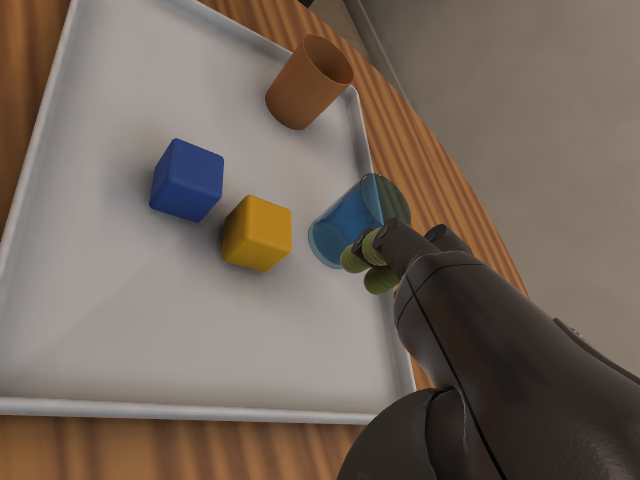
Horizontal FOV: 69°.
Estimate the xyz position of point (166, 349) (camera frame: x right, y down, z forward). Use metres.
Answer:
(-0.120, 0.086, 0.367)

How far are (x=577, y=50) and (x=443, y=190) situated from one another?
1514 millimetres

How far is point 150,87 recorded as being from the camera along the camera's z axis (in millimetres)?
486

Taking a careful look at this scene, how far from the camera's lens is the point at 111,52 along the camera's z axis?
18.76 inches

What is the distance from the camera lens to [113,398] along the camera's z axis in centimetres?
32.8

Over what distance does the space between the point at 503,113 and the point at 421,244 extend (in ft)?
7.121

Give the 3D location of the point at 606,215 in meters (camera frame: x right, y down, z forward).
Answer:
(1.098, -0.094, 1.800)

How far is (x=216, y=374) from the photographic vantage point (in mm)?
382

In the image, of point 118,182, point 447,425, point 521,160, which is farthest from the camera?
point 521,160

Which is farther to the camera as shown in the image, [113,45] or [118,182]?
[113,45]

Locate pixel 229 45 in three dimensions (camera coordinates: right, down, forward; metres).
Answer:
(-0.116, -0.250, 0.602)

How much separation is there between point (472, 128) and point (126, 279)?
210.6 centimetres

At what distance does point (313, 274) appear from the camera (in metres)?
0.501

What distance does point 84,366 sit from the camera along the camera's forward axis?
32.6 centimetres

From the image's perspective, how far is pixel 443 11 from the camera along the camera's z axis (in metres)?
2.313

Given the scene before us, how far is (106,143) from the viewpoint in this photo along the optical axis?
0.422 metres

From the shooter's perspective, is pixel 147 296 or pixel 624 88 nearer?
pixel 147 296

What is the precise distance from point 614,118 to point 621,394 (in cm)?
206.2

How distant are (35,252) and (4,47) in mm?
204

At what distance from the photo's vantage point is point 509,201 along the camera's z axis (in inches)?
81.97

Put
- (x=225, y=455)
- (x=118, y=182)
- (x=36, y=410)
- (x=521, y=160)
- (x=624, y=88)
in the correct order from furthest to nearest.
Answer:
(x=521, y=160), (x=624, y=88), (x=118, y=182), (x=225, y=455), (x=36, y=410)

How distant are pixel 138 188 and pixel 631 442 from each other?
1.366 ft
